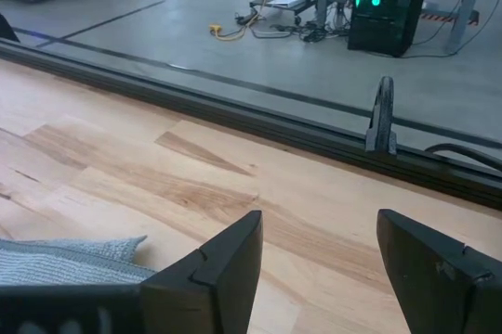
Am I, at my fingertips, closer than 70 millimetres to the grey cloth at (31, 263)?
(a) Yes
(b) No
(b)
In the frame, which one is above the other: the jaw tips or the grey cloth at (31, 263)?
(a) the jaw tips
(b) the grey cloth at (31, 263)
(a)
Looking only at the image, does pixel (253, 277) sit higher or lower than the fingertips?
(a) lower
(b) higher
(a)
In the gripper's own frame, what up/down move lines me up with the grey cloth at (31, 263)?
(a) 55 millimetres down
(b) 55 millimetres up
(a)
